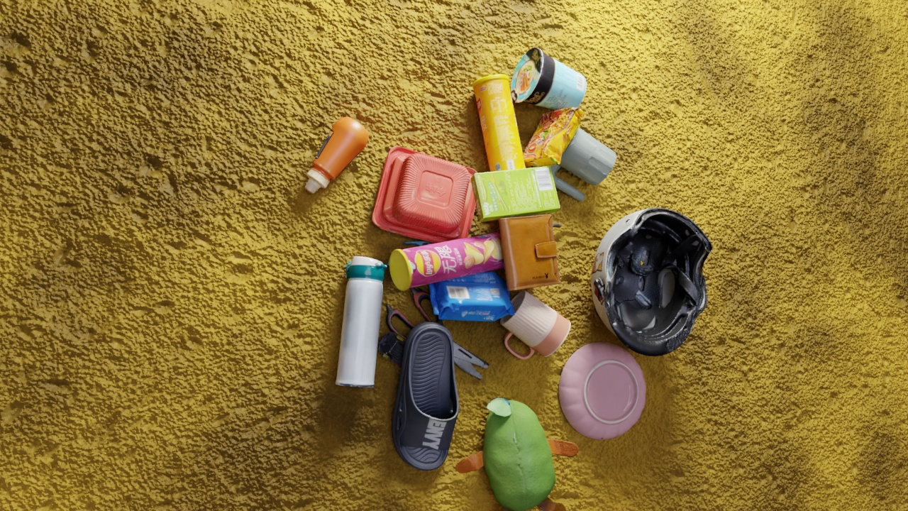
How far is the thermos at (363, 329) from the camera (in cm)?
113.2
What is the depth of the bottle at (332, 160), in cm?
115.2
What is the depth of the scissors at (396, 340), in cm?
119.8
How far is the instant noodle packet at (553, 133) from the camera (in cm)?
125.5
